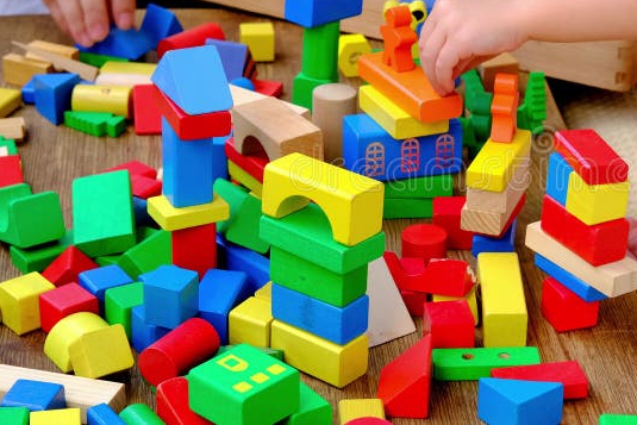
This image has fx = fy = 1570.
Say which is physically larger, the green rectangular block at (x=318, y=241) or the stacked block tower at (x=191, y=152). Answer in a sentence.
That would be the stacked block tower.
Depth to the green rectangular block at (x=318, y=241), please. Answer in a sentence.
It's about 84.8 cm away.
